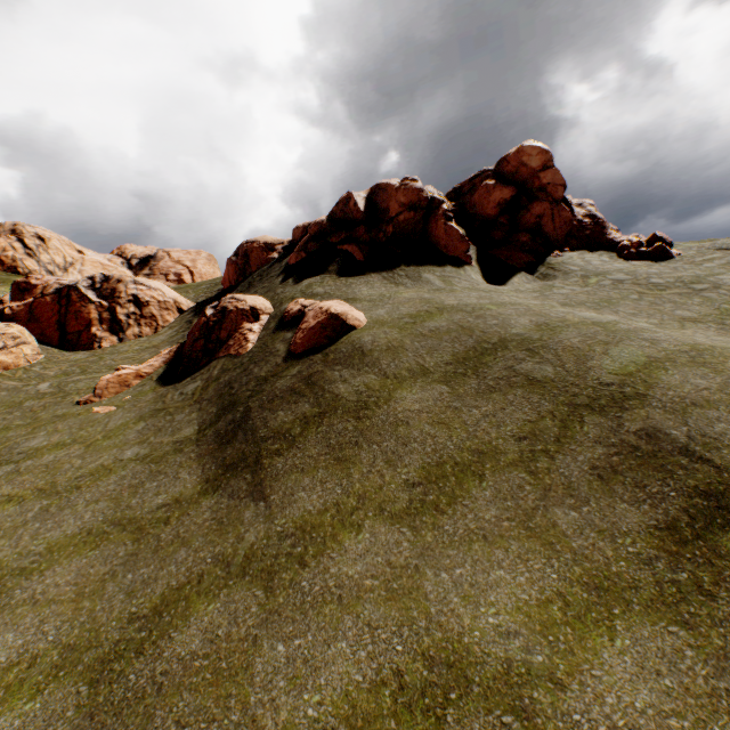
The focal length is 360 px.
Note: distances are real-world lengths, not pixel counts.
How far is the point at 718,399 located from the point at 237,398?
44.6ft

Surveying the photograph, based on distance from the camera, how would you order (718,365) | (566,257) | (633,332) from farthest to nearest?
(566,257)
(633,332)
(718,365)

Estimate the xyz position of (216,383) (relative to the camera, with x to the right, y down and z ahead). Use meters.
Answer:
(-6.13, 0.78, 15.03)

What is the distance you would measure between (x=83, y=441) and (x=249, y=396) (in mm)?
7212

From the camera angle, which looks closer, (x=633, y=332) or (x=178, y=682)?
(x=178, y=682)

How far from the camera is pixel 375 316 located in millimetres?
14922

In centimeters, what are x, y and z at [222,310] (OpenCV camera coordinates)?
(-725, -277, 1864)

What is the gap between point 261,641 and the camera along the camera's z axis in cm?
604

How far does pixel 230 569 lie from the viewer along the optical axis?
740 centimetres

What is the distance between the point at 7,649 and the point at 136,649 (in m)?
2.78

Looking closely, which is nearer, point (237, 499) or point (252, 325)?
point (237, 499)

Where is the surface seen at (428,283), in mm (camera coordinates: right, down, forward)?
(3322, -4280, 19156)

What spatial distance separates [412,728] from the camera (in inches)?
193

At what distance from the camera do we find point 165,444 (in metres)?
12.7

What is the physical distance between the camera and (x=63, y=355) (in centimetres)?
2509

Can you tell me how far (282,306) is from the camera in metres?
18.3

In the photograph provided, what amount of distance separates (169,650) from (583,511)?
808 centimetres

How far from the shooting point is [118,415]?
51.3ft

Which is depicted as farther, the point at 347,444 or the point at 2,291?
the point at 2,291

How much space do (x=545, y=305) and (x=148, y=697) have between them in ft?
57.8

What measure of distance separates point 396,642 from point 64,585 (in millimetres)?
7490

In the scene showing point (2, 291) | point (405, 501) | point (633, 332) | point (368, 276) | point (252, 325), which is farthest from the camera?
point (2, 291)

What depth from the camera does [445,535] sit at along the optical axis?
738 centimetres
